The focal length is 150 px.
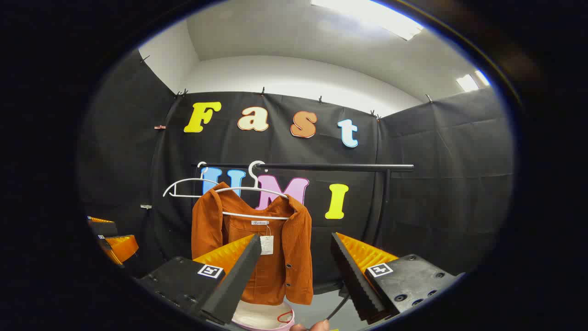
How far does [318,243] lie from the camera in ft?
3.137

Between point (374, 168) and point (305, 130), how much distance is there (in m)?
0.866

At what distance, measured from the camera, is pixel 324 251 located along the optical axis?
959mm

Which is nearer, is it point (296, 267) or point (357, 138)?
point (296, 267)

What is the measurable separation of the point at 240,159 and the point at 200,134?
0.382 metres

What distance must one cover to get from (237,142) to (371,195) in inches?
45.08

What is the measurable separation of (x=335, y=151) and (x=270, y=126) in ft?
1.772

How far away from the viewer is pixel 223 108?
93.7 cm

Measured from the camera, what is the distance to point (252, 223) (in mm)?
418

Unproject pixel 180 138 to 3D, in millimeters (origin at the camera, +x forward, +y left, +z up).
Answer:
(800, 834, 255)

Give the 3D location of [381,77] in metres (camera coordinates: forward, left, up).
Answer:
(1.750, -1.491, 1.802)

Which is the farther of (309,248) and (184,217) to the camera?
(184,217)

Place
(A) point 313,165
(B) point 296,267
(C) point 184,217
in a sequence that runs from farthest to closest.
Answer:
(C) point 184,217, (B) point 296,267, (A) point 313,165

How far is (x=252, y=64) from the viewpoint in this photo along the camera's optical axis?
1069 mm

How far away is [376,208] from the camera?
3.352ft

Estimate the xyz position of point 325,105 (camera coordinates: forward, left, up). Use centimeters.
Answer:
(118.6, -26.5, 65.2)

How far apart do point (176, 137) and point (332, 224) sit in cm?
136.9

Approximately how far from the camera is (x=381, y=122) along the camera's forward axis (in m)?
1.282

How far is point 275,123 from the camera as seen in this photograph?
1034 mm

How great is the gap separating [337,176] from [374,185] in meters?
0.371

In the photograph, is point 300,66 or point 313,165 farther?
point 300,66

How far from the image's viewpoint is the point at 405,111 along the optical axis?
3.312 feet

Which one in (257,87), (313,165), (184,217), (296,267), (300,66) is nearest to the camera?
(313,165)
